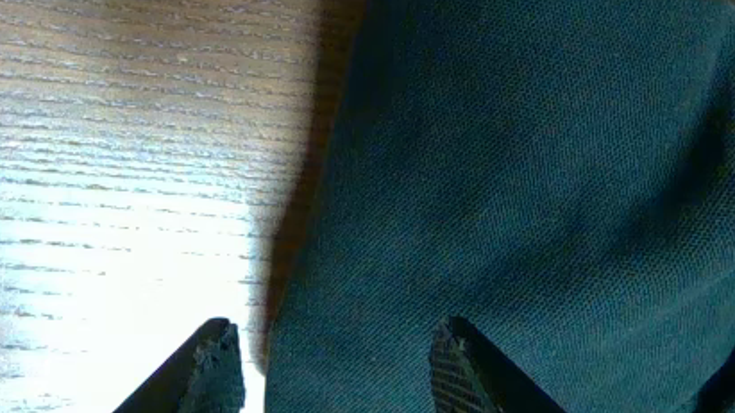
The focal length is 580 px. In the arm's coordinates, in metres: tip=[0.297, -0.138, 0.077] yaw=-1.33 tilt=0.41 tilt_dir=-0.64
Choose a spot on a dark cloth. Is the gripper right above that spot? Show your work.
Dark cloth: pixel (614, 168)
Spot straight below the gripper: (245, 197)
Offset right in the picture ≈ 0.078 m
Offset up in the picture ≈ 0.019 m
Picture right, in the arm's axes = (cos(yaw), sin(yaw)) = (cos(-1.33), sin(-1.33)) = (0.238, -0.971)
Picture up, in the arm's axes = (-sin(yaw), cos(yaw)) = (0.971, 0.238)
Move = offset right × picture right + offset up × picture up = 0.078 × (0.238, -0.971) + 0.019 × (0.971, 0.238) = (0.037, -0.071) m
Goal = tip + move = (0.297, -0.138) + (0.037, -0.071) = (0.334, -0.209) m
Distance to move = √(0.037² + (-0.071)²) = 0.080 m
Lined up (within 0.02 m)? 0.080 ≥ 0.02, so no
